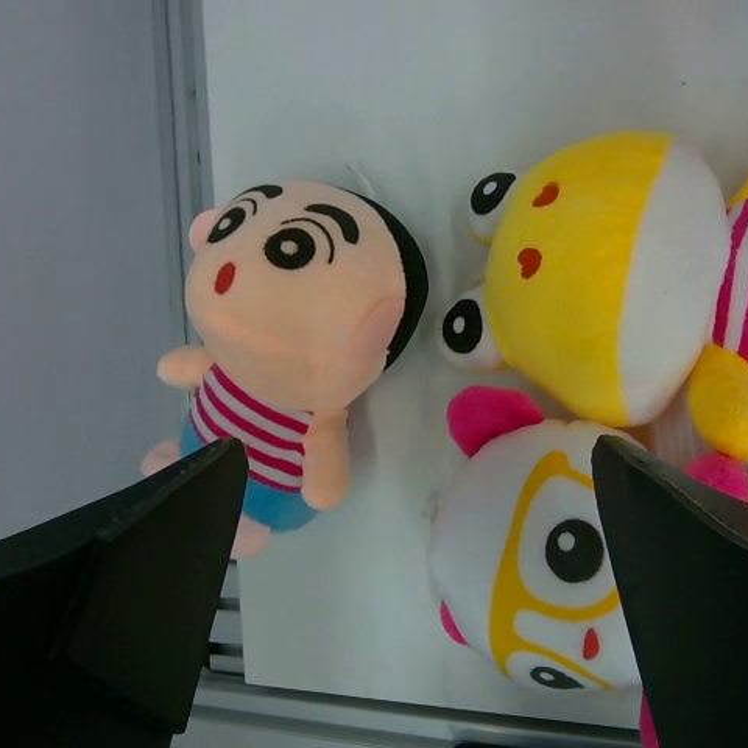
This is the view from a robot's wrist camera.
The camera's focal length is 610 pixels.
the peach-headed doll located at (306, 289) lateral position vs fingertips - 5 centimetres to the left
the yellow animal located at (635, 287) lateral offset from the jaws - 7 centimetres to the right
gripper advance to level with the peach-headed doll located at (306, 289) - 10 centimetres
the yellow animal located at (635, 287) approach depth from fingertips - 8 centimetres
